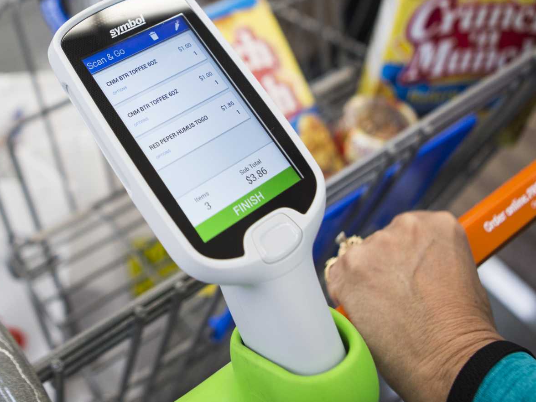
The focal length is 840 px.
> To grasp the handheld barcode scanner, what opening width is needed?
74 mm
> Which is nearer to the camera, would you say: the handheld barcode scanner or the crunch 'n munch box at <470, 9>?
The handheld barcode scanner
